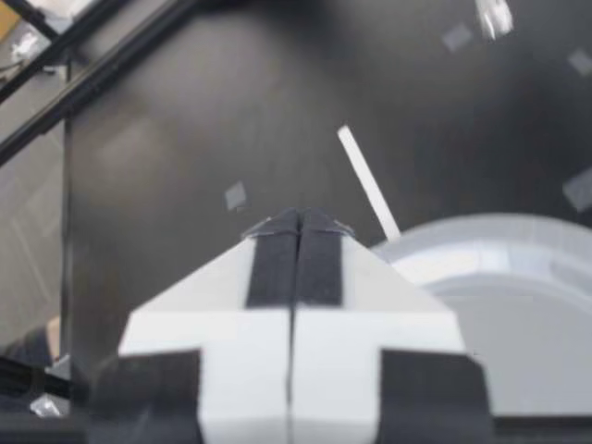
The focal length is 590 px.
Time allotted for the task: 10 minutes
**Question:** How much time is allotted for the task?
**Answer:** The time allotted for the task is 10 minutes.

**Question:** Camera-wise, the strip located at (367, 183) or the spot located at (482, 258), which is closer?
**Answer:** It's the spot located at (482, 258).

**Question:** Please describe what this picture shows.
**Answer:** The picture shows a black and white gripper above a dark surface, with a thin white strip, some small grey squares and a translucent rounded object nearby.

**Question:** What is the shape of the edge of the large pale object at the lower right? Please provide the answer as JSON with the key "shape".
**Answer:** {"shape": "curved"}

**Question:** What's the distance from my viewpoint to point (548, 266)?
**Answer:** Close to 306 millimeters.

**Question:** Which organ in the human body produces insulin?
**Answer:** The pancreas

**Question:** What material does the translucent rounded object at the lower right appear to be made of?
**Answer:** It appears to be made of clear or translucent plastic.

